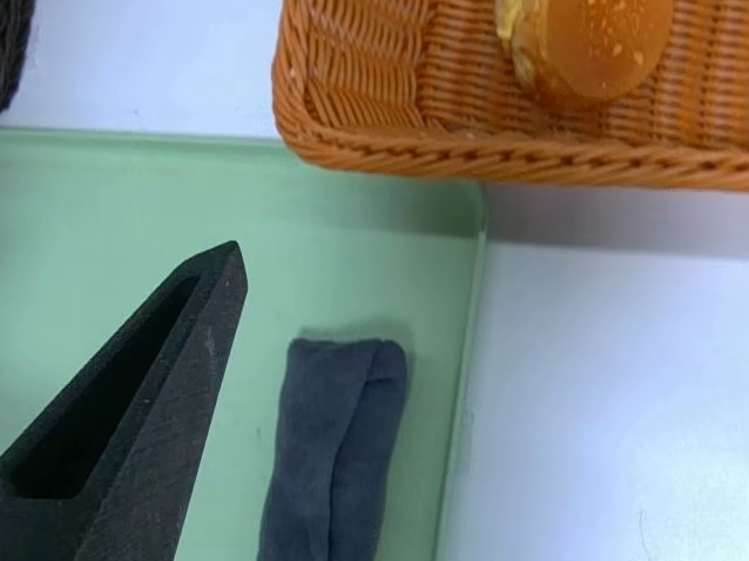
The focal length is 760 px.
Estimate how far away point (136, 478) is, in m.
0.080
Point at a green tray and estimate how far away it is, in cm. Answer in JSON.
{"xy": [45, 221], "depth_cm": 45.2}
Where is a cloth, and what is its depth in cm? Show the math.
Position in the image: (343, 399)
Endpoints: (274, 463), (385, 483)
Apparent span = sqrt((385 - 274)**2 + (483 - 463)**2) = 113 px
Actual span ~ 5.1 cm
Depth = focal length * actual span / apparent span = 760 * 5.1 / 113 = 34.3 cm
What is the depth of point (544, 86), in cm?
32.1
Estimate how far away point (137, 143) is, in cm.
44.2
